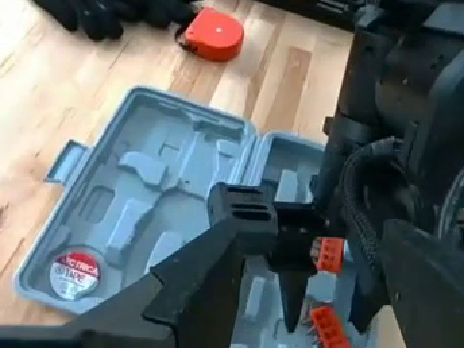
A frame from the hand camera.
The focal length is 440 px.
Q1. Determine whether the orange tape measure is narrower than 1 inch.
A1. no

Q2. Could you estimate how far the orange tape measure is from the camera (inches)? Roughly is fine. Tell me briefly.
A2. The depth at the orange tape measure is 19 inches.

